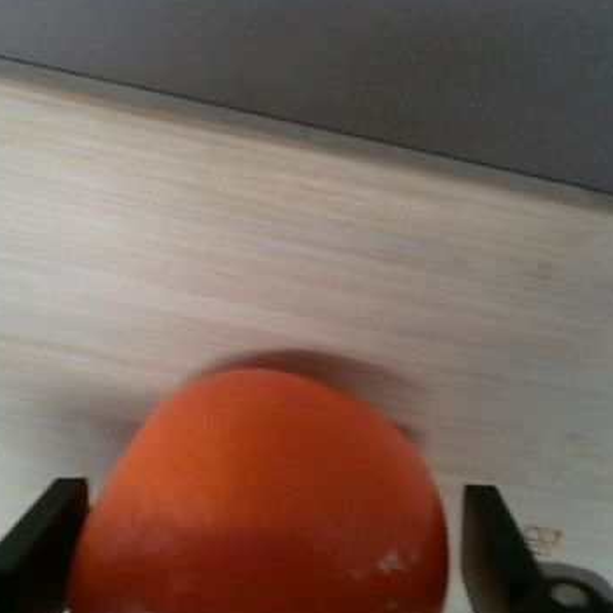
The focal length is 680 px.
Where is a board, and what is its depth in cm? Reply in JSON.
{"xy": [18, 226], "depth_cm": 13.9}
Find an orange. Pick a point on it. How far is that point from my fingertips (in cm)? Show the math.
Where the fingertips would meet: pixel (276, 525), depth: about 16.4 cm
Orange: pixel (260, 522), depth: about 11.7 cm
Ahead = object depth - fingertip depth = 11.7 - 16.4 = -4.7 cm
Right of the fingertips: about 0.0 cm
Down from the fingertips: about -1.8 cm
Distance = sqrt(ahead^2 + right^2 + down^2) = sqrt((-4.7)^2 + 0.0^2 + (-1.8)^2) = 5.0 cm
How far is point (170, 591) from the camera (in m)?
0.115
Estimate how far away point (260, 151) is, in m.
0.131
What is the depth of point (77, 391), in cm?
15.7
